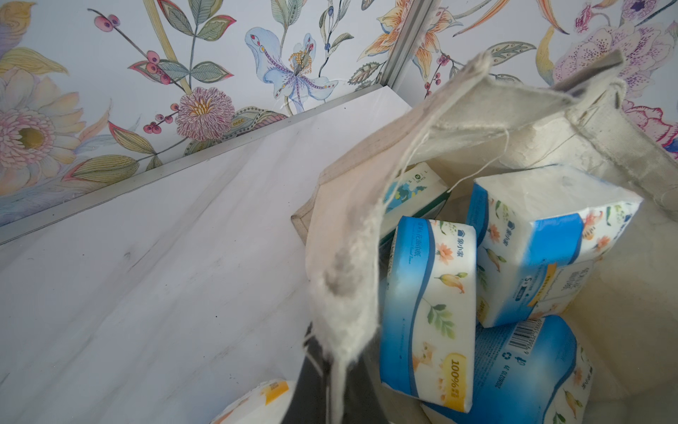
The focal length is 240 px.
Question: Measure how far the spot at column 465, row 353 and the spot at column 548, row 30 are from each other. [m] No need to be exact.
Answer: 0.52 m

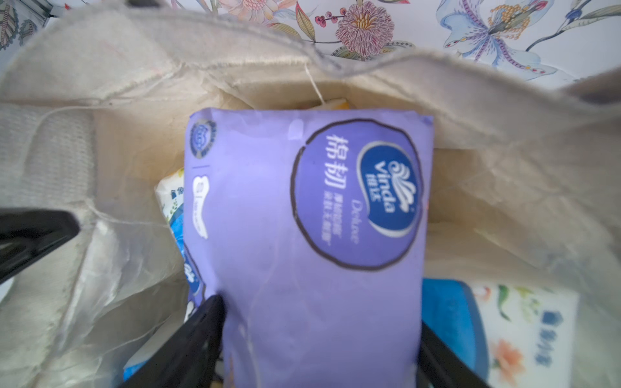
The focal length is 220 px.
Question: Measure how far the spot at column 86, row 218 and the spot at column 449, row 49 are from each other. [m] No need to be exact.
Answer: 0.47 m

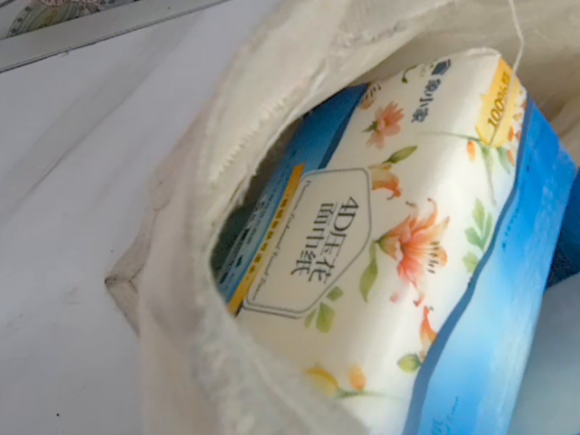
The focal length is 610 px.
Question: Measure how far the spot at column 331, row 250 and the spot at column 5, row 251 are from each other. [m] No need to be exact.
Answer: 0.27 m

